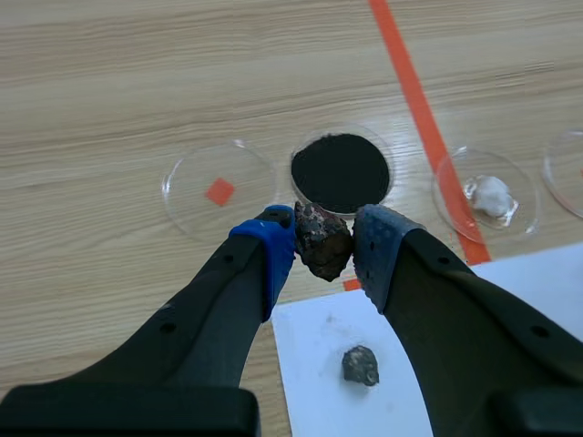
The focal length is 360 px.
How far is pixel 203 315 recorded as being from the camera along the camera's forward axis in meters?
0.080

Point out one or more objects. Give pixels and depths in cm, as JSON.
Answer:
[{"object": "counter", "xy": [138, 91], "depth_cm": 33.2}]

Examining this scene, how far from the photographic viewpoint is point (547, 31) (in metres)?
0.380

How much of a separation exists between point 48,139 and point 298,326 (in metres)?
0.268

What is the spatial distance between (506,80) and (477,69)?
30 millimetres

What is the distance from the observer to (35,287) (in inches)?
10.36

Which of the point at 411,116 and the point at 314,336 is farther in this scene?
the point at 411,116

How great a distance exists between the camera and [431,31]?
1.229 feet

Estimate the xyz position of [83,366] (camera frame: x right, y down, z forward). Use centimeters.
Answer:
(-14.6, 9.8, 24.5)

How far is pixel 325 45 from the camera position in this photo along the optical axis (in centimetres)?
36.1

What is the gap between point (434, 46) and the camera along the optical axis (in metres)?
0.367

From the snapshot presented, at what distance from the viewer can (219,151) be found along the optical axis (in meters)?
0.311

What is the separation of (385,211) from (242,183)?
191mm

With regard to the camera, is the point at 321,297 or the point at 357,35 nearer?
the point at 321,297

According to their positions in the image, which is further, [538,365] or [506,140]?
[506,140]

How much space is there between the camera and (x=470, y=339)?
3.24 inches

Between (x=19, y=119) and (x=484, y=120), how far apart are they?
424 mm

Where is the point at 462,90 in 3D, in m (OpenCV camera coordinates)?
(0.163, -0.131, 0.347)
